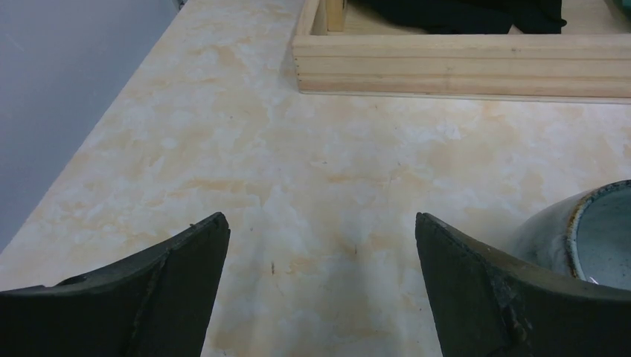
Prompt: Less than 10cm between the lens and the table at 320,217? Answer yes or no.
Response: no

Prompt: Checking: how far is the surface at 543,276 from my camera right now in cm? Round it. Leave out the unit.
Response: 8

Prompt: What margin of depth does the surface at 575,148 have over the surface at 603,231 in cm? Round it. Leave out the unit.
Response: 8

Prompt: Camera-to-surface at 529,131 range in cm? Round it. Leave out the unit.
Response: 25

Prompt: The surface at 219,222 closer than 6.6cm to the lens? Answer yes or no.
Response: no

Prompt: From where the camera is, is the surface at 580,155 the more distant one compared to the surface at 362,322? Answer yes or no.
Response: yes

Prompt: Based on this photo, what's the distance between the table at 320,217 and the surface at 580,155 in cm? Round it. Leave out the unit.
Response: 20

Prompt: Give me the direct distance from the surface at 219,222 to the surface at 529,131. Answer in cm. Round it. Leave out the unit.
Response: 25

